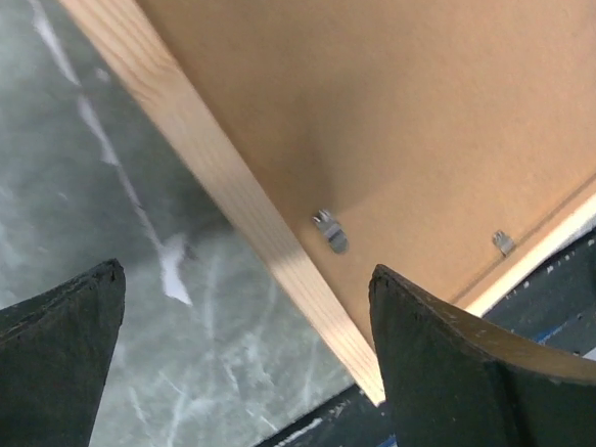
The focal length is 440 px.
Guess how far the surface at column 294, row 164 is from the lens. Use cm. 15.7
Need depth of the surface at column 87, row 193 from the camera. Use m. 0.136
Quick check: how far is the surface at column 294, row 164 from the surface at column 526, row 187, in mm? 135
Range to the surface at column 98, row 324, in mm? 120
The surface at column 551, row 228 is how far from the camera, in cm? 24.5
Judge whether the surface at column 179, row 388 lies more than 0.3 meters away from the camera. No.
